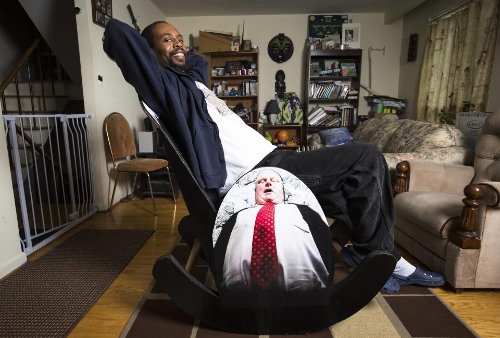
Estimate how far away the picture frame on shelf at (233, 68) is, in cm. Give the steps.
Edges: (224, 68), (241, 68)
Physical span: about 25.7 cm
Span in the image = 241 - 224 = 17 px
Focal length: about 290 px
Distance = focal length * physical span / span in the image = 290 * 25.7 / 17 = 438.4 cm
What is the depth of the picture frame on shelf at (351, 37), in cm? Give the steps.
Edges: (351, 23), (351, 48)
Physical span: about 39.4 cm
Span in the image = 48 - 23 = 25 px
Distance = focal length * physical span / span in the image = 290 * 39.4 / 25 = 457.0 cm
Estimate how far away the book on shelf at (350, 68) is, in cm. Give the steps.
Edges: (341, 69), (357, 69)
Physical span: about 24.4 cm
Span in the image = 357 - 341 = 16 px
Distance = focal length * physical span / span in the image = 290 * 24.4 / 16 = 442.2 cm
